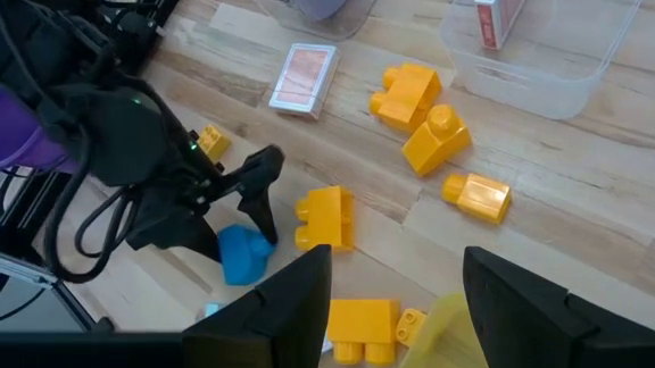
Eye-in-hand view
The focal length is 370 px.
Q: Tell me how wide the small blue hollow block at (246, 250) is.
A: Maybe 5.4cm.
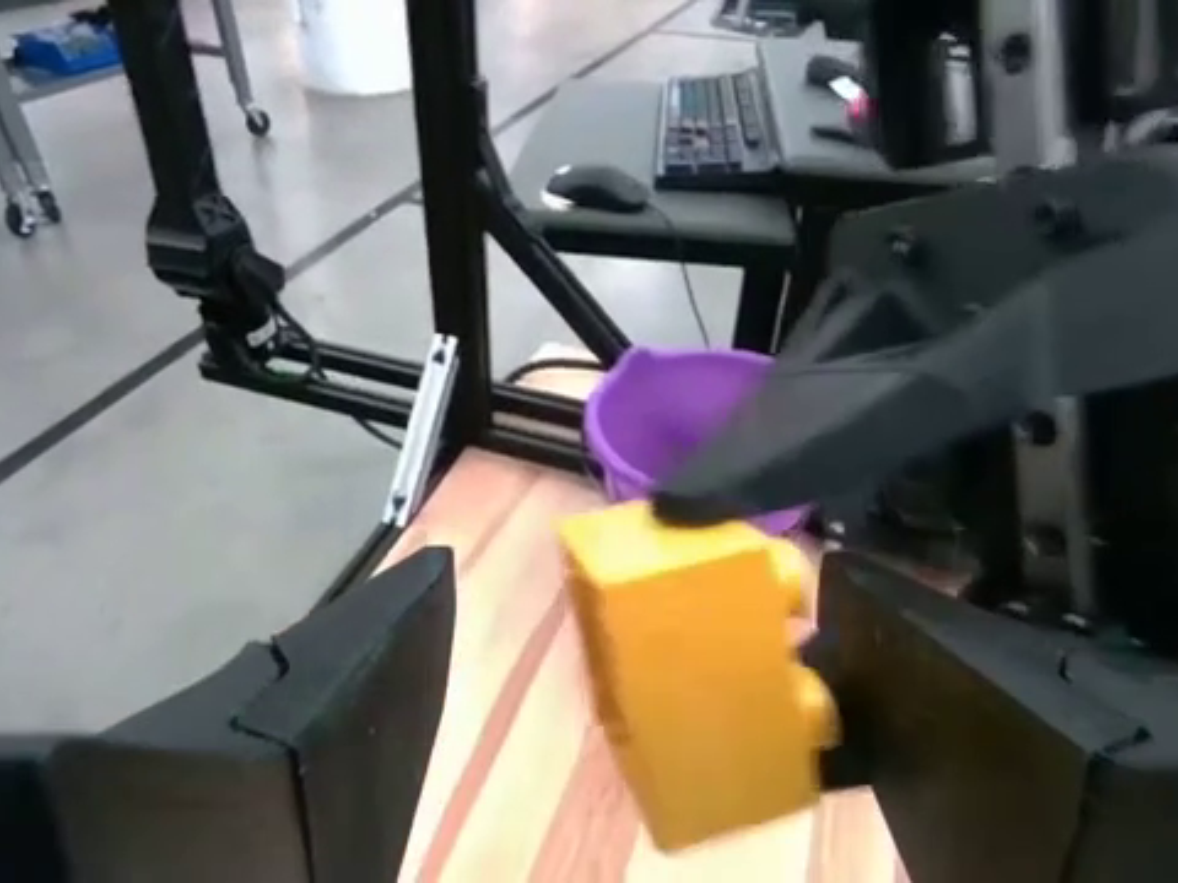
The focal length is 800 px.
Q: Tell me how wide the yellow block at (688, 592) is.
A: Maybe 2.3cm.
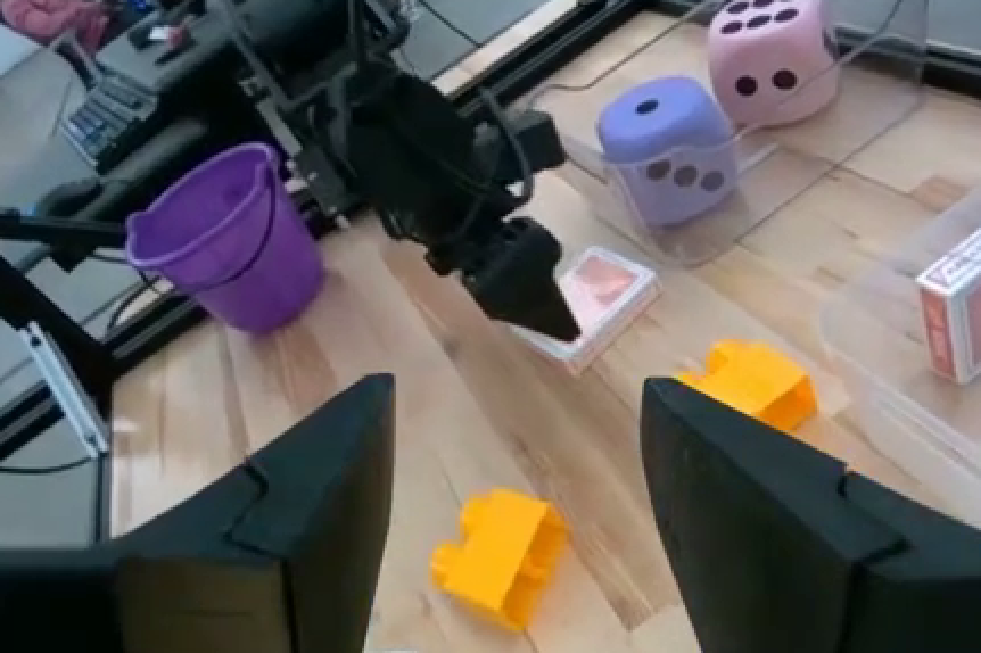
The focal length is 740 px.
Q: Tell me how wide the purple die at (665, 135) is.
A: Maybe 8.5cm.
